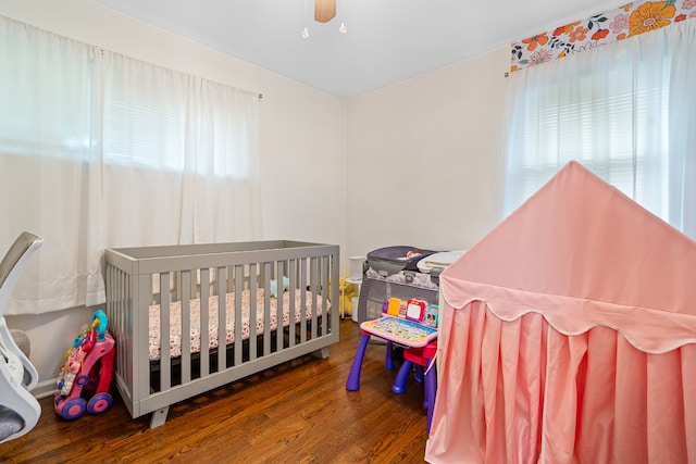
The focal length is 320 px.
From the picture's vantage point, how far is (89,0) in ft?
6.34

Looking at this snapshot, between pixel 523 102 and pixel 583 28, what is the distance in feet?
1.71

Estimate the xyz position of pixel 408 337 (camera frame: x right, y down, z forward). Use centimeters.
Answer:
(34, 59, 177)

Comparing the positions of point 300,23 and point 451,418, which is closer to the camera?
point 451,418

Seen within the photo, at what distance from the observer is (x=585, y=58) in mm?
2057

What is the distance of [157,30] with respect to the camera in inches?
86.8

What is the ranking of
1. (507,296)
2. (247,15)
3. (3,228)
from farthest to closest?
(247,15)
(3,228)
(507,296)

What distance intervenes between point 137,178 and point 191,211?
399 millimetres

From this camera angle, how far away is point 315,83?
315 centimetres

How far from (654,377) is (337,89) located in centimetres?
322

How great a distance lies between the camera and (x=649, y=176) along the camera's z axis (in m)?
1.84

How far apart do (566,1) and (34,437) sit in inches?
145

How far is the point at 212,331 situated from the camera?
1.85 m

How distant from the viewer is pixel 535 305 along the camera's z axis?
1079 millimetres

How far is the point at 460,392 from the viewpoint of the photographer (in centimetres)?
126

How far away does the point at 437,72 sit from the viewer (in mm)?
2816

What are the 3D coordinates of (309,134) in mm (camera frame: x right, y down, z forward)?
(-396, -1005, 3266)

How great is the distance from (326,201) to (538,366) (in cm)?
267

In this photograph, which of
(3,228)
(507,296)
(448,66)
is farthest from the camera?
(448,66)

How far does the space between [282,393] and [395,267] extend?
3.74 feet

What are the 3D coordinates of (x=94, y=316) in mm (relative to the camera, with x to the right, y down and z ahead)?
(-1572, 525, 1969)

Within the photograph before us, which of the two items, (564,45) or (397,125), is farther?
(397,125)

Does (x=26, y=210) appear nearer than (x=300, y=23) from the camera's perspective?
Yes
